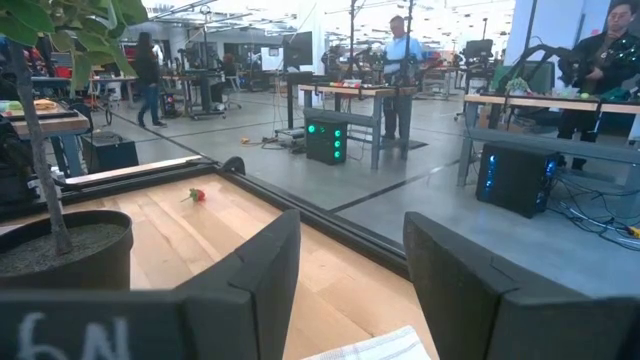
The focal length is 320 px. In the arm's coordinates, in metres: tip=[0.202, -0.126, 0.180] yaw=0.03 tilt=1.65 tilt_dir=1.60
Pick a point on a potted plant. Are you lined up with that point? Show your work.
Potted plant: pixel (65, 251)
Where the gripper would land if lowered straight down: below the image
Gap right in the image ≈ -0.265 m
Gap up in the image ≈ 0.183 m
Image right, in the arm's axes = (cos(yaw), sin(yaw)) = (cos(0.03), sin(0.03)) = (1.000, 0.030)
Image up, in the arm's axes = (-sin(yaw), cos(yaw)) = (-0.030, 1.000)
Move = gap right × image right + gap up × image up = -0.265 × (1.000, 0.030) + 0.183 × (-0.030, 1.000) = (-0.270, 0.175) m
Goal = tip + move = (0.202, -0.126) + (-0.270, 0.175) = (-0.068, 0.049) m
Length of the move = √((-0.270)² + 0.175²) = 0.322 m
Lined up (within 0.02 m)? 0.322 ≥ 0.02, so no
